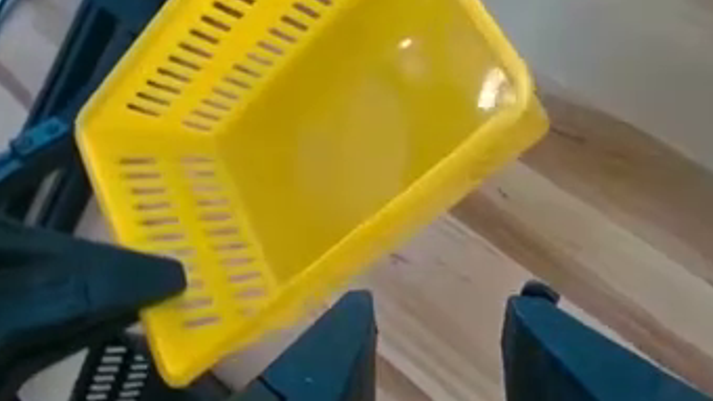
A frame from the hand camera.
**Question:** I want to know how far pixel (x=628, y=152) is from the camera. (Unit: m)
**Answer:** 0.325 meters

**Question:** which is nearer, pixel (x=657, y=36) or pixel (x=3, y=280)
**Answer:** pixel (x=3, y=280)

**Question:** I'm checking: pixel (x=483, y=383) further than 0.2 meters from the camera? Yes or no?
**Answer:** yes

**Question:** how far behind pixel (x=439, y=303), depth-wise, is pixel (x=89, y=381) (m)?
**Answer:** 0.071 meters

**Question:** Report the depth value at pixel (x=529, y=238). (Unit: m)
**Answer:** 0.346 meters

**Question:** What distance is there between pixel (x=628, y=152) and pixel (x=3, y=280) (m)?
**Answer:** 0.271 meters

